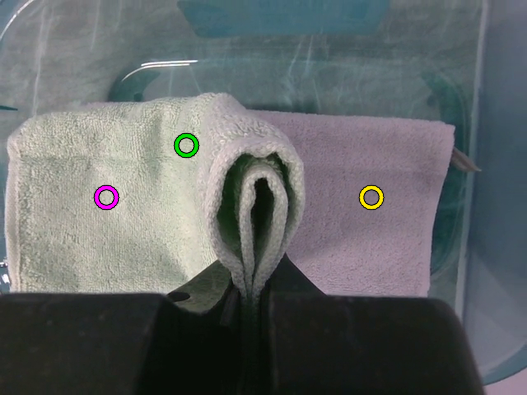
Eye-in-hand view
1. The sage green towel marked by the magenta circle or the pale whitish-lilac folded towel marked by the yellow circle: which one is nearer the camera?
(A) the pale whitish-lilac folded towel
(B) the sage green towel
(B)
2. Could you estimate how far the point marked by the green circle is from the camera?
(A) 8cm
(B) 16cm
(B)
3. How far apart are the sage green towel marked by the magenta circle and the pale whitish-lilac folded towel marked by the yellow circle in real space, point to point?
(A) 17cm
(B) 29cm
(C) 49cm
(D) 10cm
(A)
